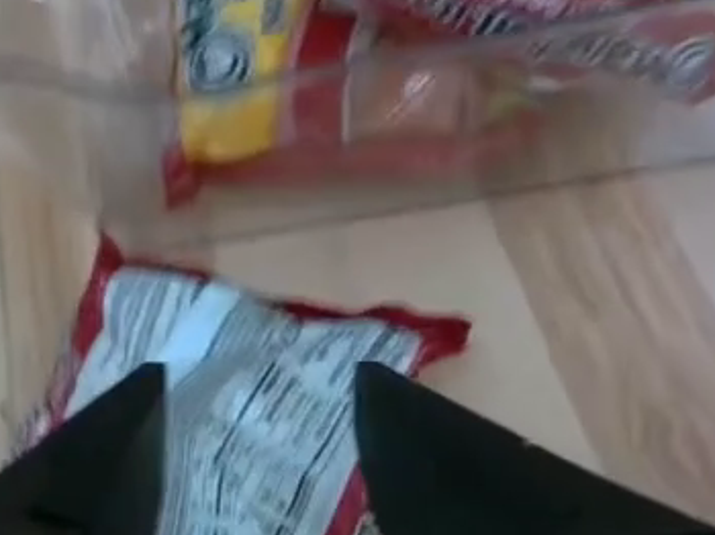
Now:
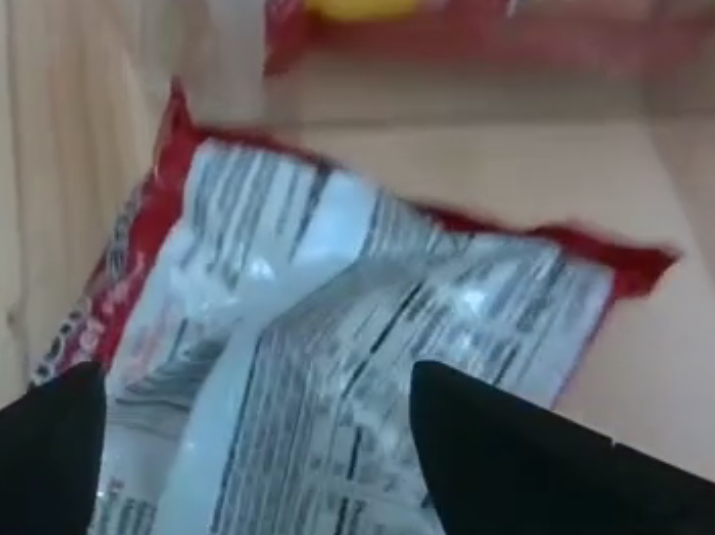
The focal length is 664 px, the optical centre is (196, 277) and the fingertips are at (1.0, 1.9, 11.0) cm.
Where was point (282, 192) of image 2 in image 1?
[173, 303]
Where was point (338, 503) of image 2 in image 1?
[211, 534]
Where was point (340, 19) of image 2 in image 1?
[218, 161]
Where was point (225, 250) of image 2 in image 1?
[131, 351]
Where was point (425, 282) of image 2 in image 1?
[277, 361]
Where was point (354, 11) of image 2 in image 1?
[228, 154]
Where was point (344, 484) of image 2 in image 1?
[214, 520]
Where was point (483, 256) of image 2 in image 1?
[321, 337]
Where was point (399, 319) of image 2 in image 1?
[258, 392]
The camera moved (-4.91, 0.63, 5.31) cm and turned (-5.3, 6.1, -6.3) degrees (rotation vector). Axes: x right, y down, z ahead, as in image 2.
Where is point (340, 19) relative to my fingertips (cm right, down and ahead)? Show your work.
Same point in image 1: (218, 161)
Lens distortion: small
Corrected for the turn = (218, 161) rotated by (5.3, -6.1, 6.3) degrees = (163, 96)
Disparity in x = 163 − 340 = -177 px
Pixels from centre = 163 − 196 = -33 px
Depth = (focal length × move right − pixels from centre × move ahead) / disparity = (664 × (-4.91) − (-33) × 5.31) / (-177) = (-3260.24 − (-175.23)) / (-177) = -3085.01 / (-177) = 17.4 cm
Right of the camera = (x − centre x) × depth / focal length = (340 − 196) × 17.4 / 664 = 3.8 cm
Down from the camera = (y − centre y) × depth / focal length = (19 − 277) × 17.4 / 664 = -6.8 cm
From the fingertips = (right, down, depth) − fingertips = (3.8, -6.8, 17.4) − (1.0, 1.9, 11.0) = (2.8, -8.7, 6.4) cm
Would closing now pinch that exact spot? no
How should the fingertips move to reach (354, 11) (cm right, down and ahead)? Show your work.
Same point in image 1: (228, 154)
Lens distortion: small
Corrected for the turn = (228, 154) rotated by (5.3, -6.1, 6.3) degrees = (174, 90)
Disparity in x = 174 − 354 = -180 px
Pixels from centre = 174 − 196 = -22 px
Depth = (focal length × move right − pixels from centre × move ahead) / disparity = (664 × (-4.91) − (-22) × 5.31) / (-180) = (-3260.24 − (-116.82)) / (-180) = -3143.42 / (-180) = 17.5 cm
Right of the camera = (x − centre x) × depth / focal length = (354 − 196) × 17.5 / 664 = 4.2 cm
Down from the camera = (y − centre y) × depth / focal length = (11 − 277) × 17.5 / 664 = -7.0 cm
From the fingertips = (right, down, depth) − fingertips = (4.2, -7.0, 17.5) − (1.0, 1.9, 11.0) = (3.2, -8.9, 6.5) cm
Would closing now pinch that exact spot? no
